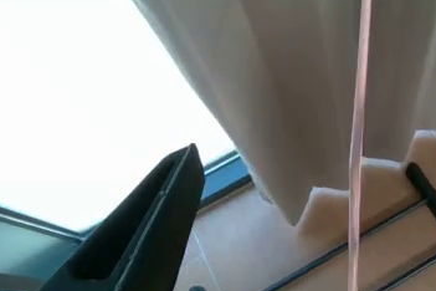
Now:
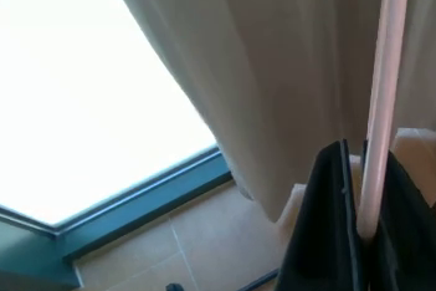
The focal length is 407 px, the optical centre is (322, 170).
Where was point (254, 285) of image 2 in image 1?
[274, 287]
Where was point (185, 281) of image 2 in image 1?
[208, 284]
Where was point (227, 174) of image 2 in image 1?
[247, 177]
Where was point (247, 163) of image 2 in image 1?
[269, 171]
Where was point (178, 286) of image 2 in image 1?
[201, 289]
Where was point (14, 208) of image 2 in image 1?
[41, 216]
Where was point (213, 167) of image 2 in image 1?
[232, 170]
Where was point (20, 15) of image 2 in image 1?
[48, 35]
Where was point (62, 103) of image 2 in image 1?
[87, 116]
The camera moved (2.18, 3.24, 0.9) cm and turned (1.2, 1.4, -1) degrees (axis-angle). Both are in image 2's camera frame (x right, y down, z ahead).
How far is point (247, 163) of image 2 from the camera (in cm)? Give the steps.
Match in image 1: (269, 171)
Lens distortion: small
Without the rotation = (269, 171) rotated by (-1.2, -1.4, 1) degrees = (259, 179)
Parallax in y = 179 − 163 = 16 px
Pixels from centre = 179 − 170 = 9 px
Depth = (focal length × move down − pixels from centre × move ahead) / parallax = (407 × 3.24 − 9 × 0.9) / 16 = (1318.68 − 8.1) / 16 = 1310.58 / 16 = 81.9 cm
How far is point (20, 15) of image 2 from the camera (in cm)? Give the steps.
Match in image 1: (48, 35)
Lens distortion: small
Without the rotation = (48, 35) rotated by (-1.2, -1.4, 1) degrees = (38, 37)
Parallax in y = 37 − 15 = 22 px
Pixels from centre = 37 − 170 = -133 px
Depth = (focal length × move down − pixels from centre × move ahead) / parallax = (407 × 3.24 − (-133) × 0.9) / 22 = (1318.68 − (-119.7)) / 22 = 1438.38 / 22 = 65.4 cm
